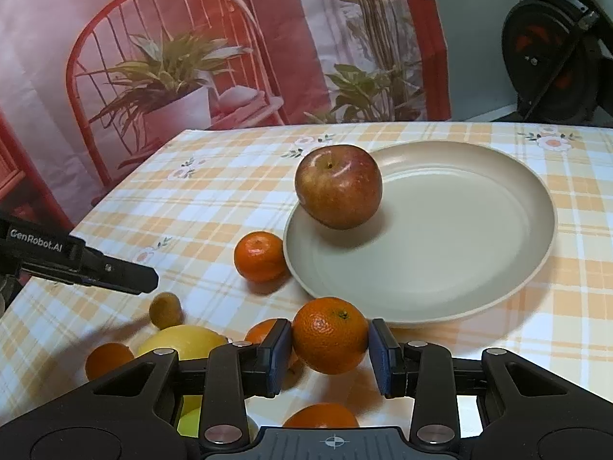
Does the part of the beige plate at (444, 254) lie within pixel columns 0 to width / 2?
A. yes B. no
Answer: B
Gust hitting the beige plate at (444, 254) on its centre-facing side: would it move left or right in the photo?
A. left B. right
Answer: B
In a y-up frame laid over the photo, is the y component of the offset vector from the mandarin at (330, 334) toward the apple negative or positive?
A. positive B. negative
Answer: A
